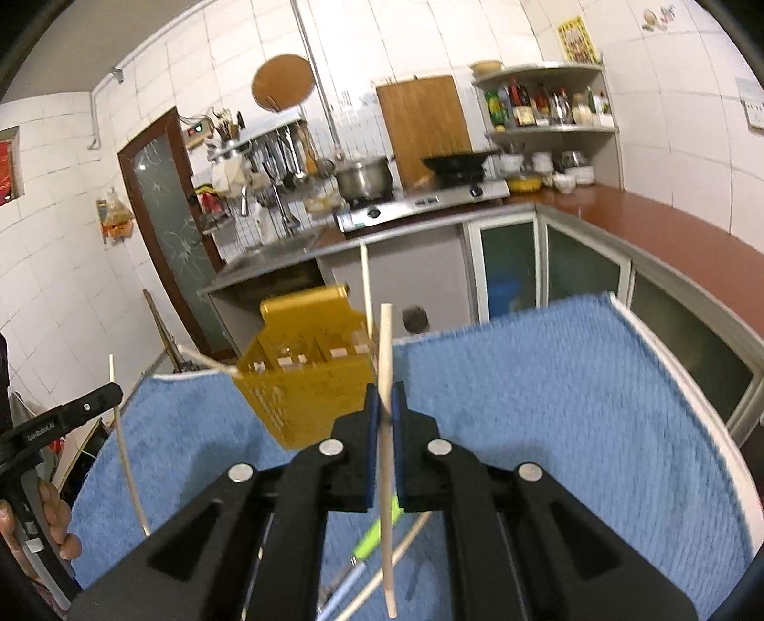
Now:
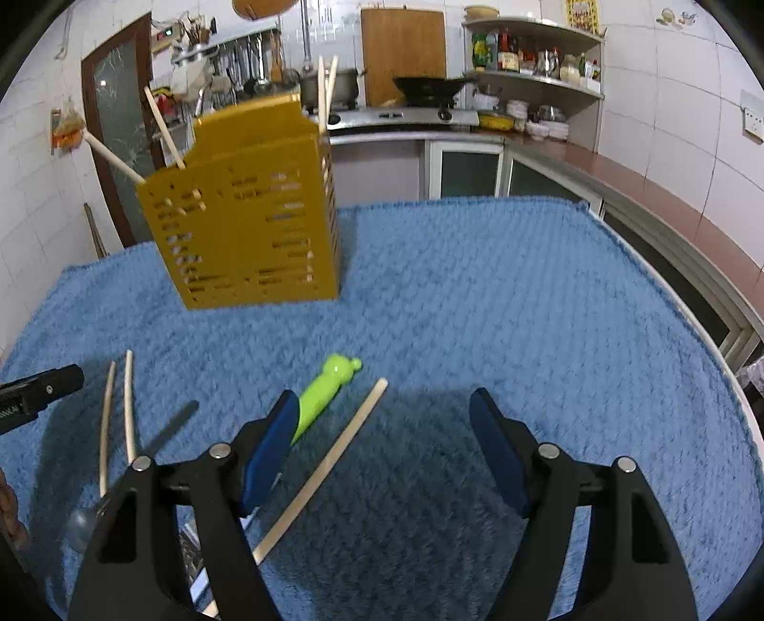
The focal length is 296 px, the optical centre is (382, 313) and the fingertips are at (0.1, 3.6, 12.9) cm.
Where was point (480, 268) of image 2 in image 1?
[505, 403]
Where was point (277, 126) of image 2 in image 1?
[331, 316]
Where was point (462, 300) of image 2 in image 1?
[488, 440]
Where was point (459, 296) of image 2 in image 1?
[486, 436]
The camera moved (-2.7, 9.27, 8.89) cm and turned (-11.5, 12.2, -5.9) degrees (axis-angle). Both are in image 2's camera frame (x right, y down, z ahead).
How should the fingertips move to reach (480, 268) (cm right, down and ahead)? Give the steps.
Same point in image 1: (505, 403)
Lens distortion: too large to triangulate
Depth by eye ~ 26.5 cm
Right of the camera ~ 9.2 cm
Down from the camera ~ -4.3 cm
From the fingertips = (right, down, depth) - fingertips = (9.2, -4.3, 26.5) - (0.1, 3.6, 12.9) = (9.1, -7.9, 13.6) cm
Is that point where the fingertips would close? no
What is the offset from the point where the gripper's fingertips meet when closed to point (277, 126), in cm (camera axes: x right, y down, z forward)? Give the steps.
Same point in image 1: (331, 316)
Lens distortion: too large to triangulate
Depth by eye ~ 20.4 cm
Right of the camera ~ -9.0 cm
Down from the camera ~ -16.1 cm
From the fingertips = (right, down, depth) - fingertips = (-9.0, -16.1, 20.4) - (0.1, 3.6, 12.9) = (-9.1, -19.7, 7.5) cm
Is that point where the fingertips would close? no
